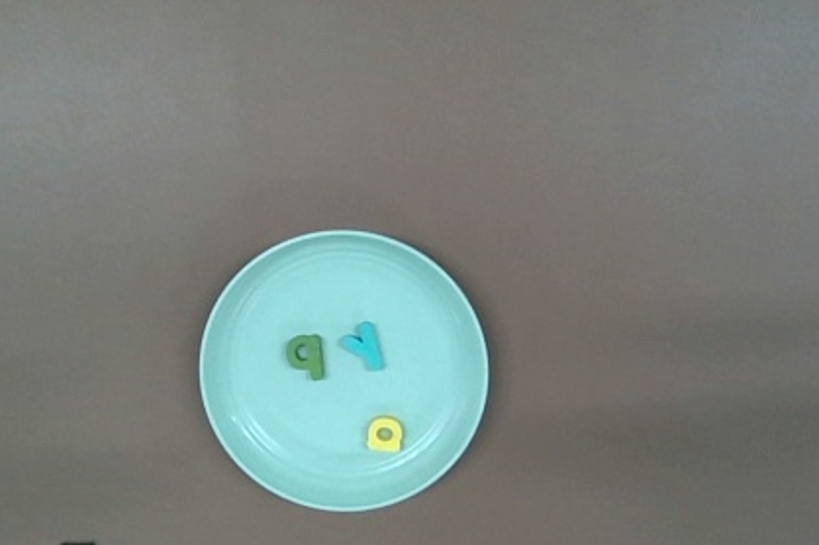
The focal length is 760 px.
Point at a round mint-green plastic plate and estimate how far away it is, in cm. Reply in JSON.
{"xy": [292, 428], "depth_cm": 55.0}
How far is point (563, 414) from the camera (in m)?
0.546
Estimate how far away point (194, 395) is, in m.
0.554
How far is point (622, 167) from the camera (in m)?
0.518
